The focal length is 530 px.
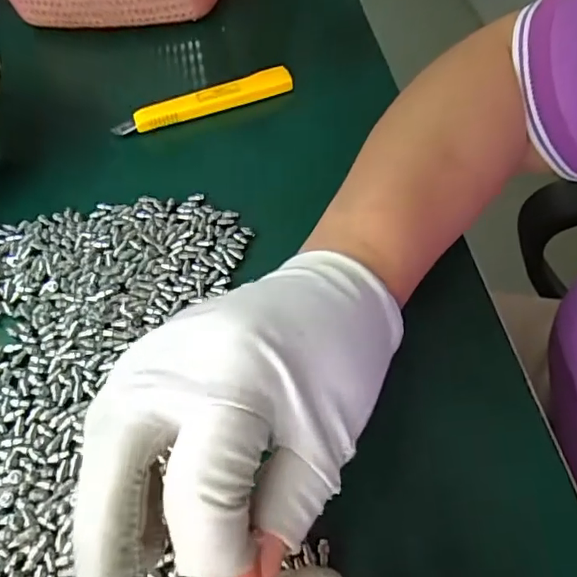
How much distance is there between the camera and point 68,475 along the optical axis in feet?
0.772

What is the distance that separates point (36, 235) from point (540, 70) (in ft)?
0.983

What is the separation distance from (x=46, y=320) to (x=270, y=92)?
0.718 feet

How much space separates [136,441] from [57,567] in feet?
0.360

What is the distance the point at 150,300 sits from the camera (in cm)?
28.5

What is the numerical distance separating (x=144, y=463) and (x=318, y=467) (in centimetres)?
5.3

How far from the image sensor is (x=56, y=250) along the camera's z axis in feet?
1.007

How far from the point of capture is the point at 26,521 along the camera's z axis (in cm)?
22.3

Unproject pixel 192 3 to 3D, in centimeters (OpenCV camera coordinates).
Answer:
(-7.8, -22.8, 41.9)

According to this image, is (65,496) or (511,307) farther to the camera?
(511,307)

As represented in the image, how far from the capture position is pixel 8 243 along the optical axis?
314 mm

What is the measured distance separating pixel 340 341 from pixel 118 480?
0.078 metres

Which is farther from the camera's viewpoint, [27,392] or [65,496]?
[27,392]

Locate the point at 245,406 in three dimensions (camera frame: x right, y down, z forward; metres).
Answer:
(-0.013, 0.033, 0.147)

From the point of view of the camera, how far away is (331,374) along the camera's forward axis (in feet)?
0.559

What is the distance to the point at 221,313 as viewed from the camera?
0.548ft

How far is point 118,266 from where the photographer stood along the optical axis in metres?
0.295

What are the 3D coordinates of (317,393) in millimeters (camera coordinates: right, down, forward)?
(9, 33, 166)

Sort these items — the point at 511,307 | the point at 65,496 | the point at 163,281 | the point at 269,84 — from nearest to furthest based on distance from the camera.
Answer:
the point at 65,496 → the point at 163,281 → the point at 269,84 → the point at 511,307

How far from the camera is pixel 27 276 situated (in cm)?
29.6

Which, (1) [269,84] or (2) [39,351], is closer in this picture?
(2) [39,351]

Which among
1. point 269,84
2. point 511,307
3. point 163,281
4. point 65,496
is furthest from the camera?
point 511,307

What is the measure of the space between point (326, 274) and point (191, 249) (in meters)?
0.126
